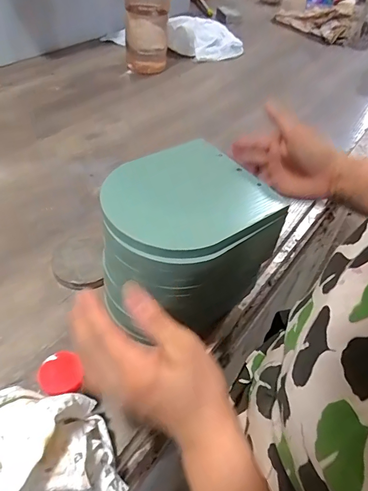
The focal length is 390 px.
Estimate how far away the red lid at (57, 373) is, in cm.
36.6
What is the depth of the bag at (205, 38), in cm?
111.6
